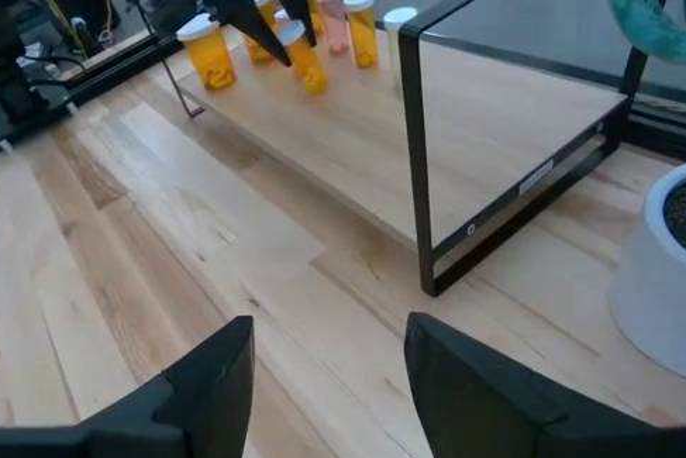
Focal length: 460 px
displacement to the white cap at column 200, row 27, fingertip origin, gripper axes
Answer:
Left 101 mm, up 109 mm, forward 412 mm
